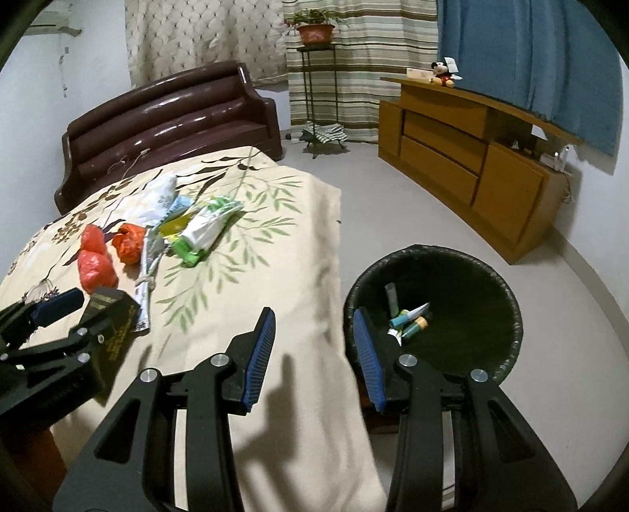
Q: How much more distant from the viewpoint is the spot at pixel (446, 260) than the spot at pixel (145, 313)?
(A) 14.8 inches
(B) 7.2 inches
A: B
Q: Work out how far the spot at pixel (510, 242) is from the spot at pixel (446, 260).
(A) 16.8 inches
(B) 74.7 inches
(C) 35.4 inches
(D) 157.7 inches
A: C
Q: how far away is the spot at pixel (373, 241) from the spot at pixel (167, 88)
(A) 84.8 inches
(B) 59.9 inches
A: A
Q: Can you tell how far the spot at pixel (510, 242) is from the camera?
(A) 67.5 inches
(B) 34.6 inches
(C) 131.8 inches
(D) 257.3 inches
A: B
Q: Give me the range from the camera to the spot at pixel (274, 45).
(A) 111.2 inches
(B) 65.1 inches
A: B
